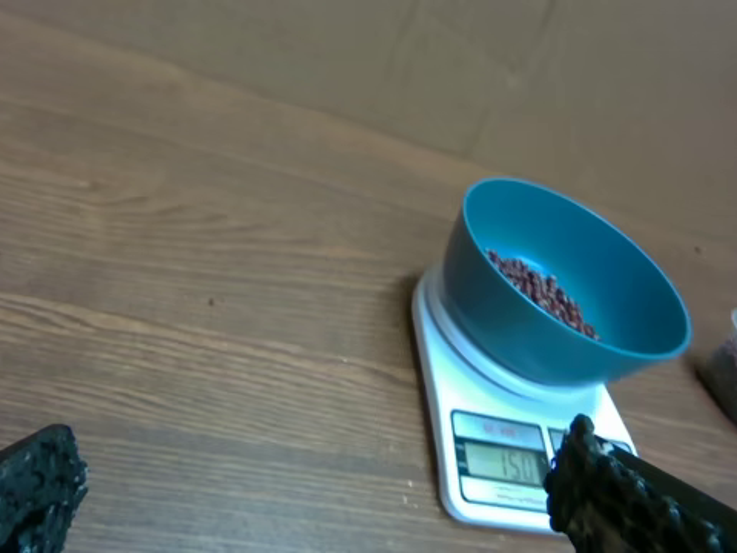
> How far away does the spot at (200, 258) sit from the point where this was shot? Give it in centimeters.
Around 34.7 cm.
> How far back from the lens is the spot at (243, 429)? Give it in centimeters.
Around 26.9 cm.
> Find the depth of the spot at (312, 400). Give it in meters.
Around 0.302 m.
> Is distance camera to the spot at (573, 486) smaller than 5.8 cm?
No.
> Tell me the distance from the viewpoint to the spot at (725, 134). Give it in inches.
Around 27.6 in.
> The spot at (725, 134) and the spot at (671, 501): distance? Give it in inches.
Around 31.3 in.
